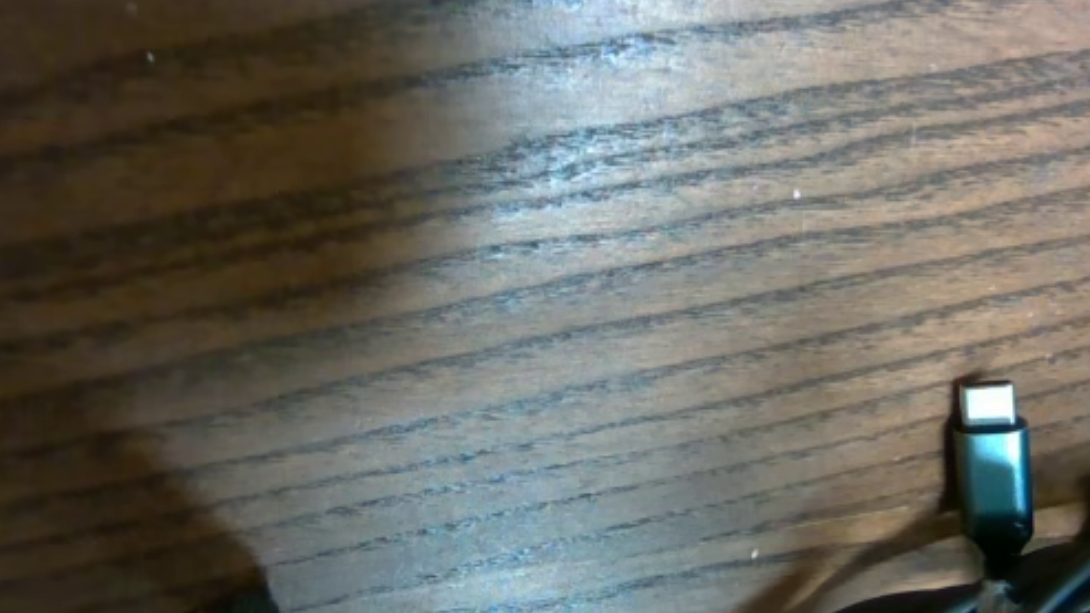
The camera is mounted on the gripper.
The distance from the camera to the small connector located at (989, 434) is 11.9 centimetres.
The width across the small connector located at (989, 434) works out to 1.1 centimetres.
